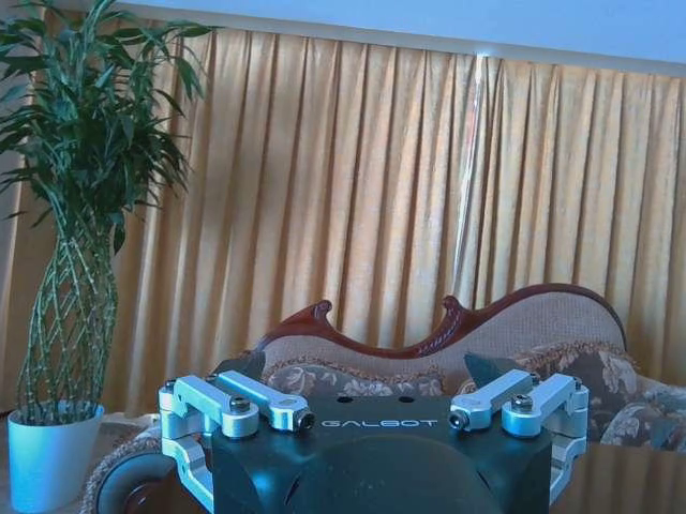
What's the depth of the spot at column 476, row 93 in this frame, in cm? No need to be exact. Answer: Maybe 242 cm.
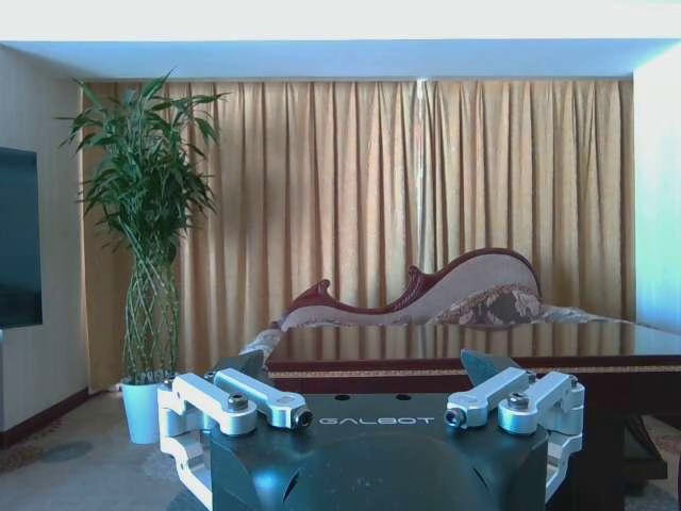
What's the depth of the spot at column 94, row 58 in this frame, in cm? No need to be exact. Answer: Maybe 253 cm.
